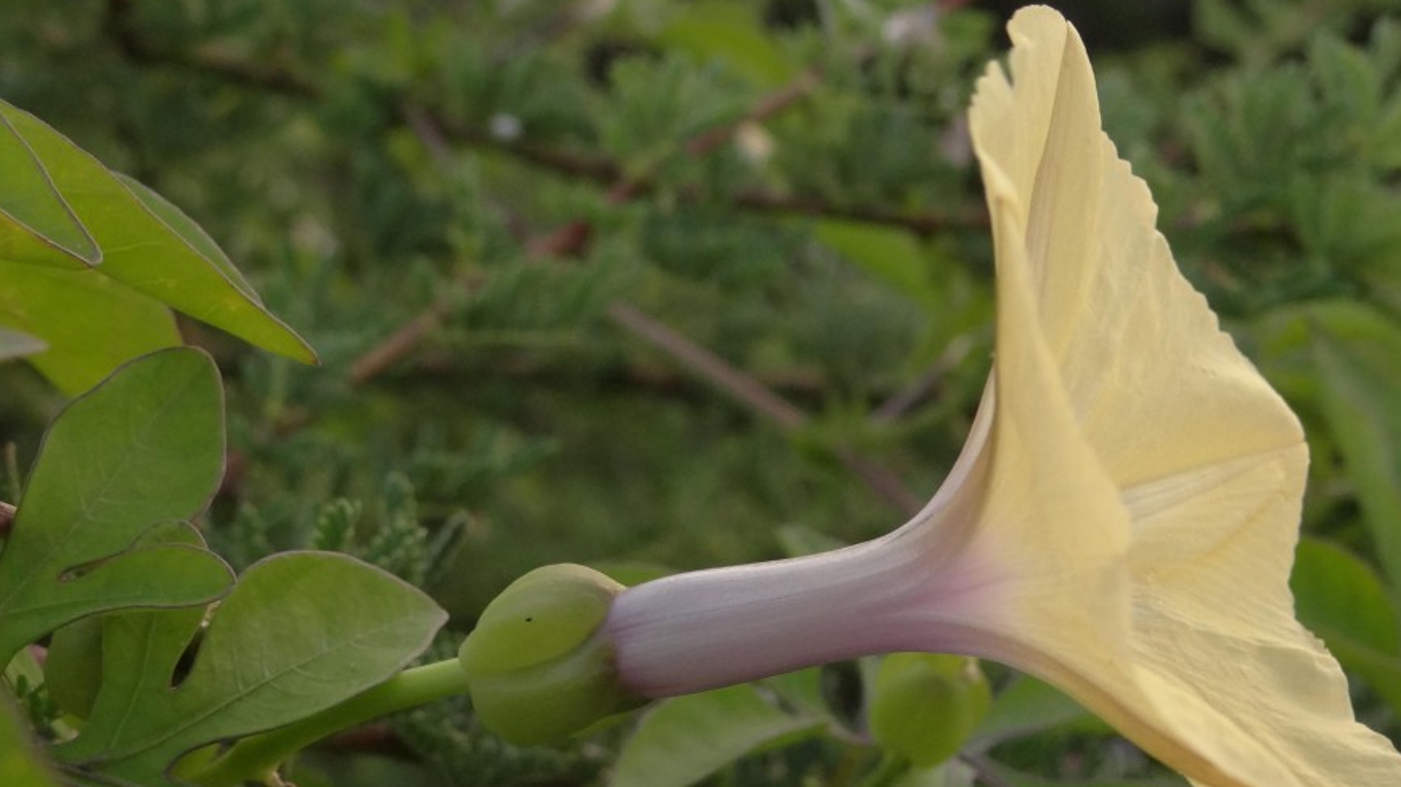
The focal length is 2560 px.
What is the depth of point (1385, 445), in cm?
20.2
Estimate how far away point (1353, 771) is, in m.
0.147
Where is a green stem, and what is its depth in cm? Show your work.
Pixel: (331, 721)
Opposite edges: (193, 781), (461, 667)
Size in the image = sqrt((461 - 193)^2 + (781 - 667)^2) = 291 px
Actual size ≈ 1.6 cm
Distance from the camera = focal length * actual size / size in the image = 2560 * 1.6 / 291 = 14.1 cm
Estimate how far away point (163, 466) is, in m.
0.141
